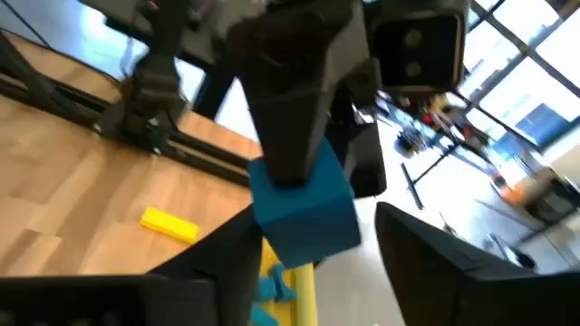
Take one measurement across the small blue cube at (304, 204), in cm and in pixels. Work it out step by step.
Real span ≈ 3.1 cm
Opposite edges: (256, 218), (351, 191)
Span in pixels = √((351 − 256)² + (218 − 191)²) = 99 px
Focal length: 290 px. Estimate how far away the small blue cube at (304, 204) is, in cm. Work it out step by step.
Depth = focal length × real span / span in pixels = 290 × 3.1 / 99 = 9.1 cm
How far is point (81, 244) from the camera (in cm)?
41.2
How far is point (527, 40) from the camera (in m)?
3.430
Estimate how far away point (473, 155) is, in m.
4.161
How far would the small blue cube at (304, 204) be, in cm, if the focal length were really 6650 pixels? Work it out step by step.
Depth = focal length × real span / span in pixels = 6650 × 3.1 / 99 = 208.2 cm
